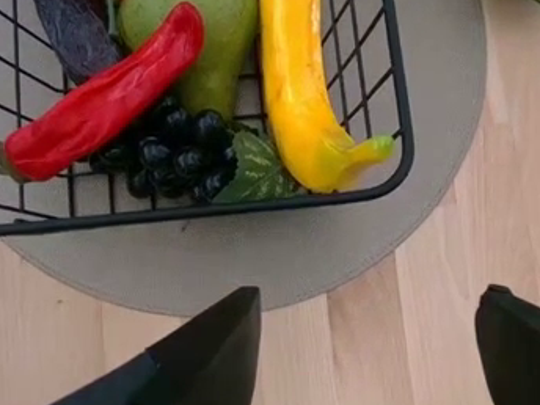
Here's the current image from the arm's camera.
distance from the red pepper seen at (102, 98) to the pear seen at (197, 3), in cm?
7.3 cm
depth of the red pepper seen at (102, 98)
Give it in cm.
27.1 cm
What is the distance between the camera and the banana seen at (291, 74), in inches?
10.6 in
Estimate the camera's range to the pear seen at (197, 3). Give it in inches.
11.3 in
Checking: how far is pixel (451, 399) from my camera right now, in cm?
30.9 cm
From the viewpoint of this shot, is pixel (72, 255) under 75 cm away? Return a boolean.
true
